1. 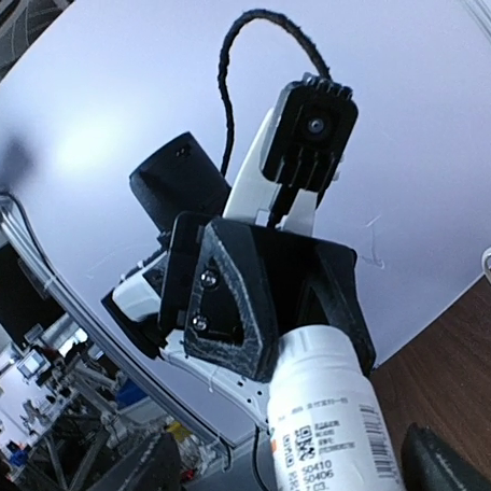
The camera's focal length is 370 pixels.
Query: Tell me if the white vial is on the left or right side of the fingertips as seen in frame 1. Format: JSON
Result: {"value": "right"}
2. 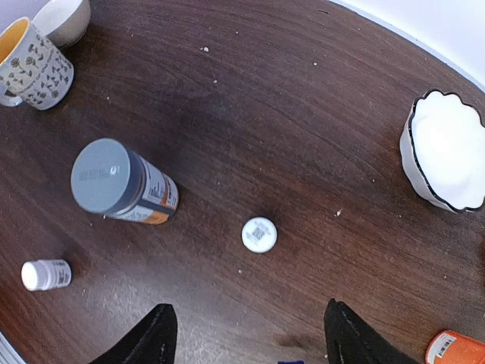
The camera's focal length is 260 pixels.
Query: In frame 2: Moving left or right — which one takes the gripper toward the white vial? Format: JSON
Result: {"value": "left"}
